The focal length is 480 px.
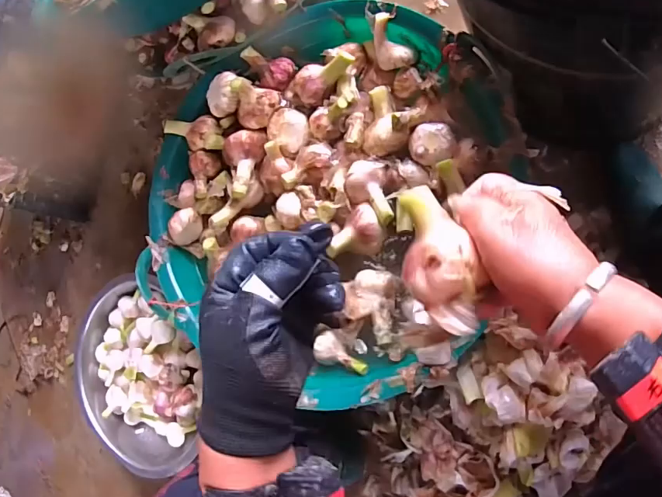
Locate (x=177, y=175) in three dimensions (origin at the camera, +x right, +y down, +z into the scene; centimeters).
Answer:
(-24.5, -11.7, 72.2)

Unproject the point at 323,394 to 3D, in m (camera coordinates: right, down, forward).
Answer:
(-0.013, 0.176, 0.566)

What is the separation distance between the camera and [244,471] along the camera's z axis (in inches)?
10.39

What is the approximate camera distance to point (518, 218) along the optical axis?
0.242 m

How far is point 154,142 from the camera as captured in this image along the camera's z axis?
94.8 centimetres

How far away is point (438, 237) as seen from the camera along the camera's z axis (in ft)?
0.895

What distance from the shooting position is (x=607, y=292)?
0.211 meters

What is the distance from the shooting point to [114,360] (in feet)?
2.722

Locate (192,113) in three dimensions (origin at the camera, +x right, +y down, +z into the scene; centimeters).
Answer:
(-22.8, -21.5, 72.2)

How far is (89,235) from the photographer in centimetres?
102.5

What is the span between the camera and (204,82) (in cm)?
72.3

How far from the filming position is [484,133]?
1.801ft
